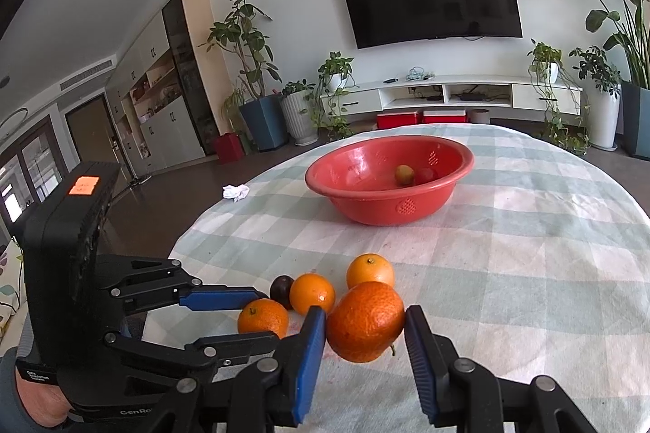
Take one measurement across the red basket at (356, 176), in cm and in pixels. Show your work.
True span ≈ 15.6 cm
Opposite edges: (310, 187), (466, 174)
Apparent span = √((466 − 310)² + (187 − 174)²) = 157 px
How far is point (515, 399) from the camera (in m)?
0.064
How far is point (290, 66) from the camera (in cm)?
220.4
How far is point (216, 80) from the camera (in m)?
2.430
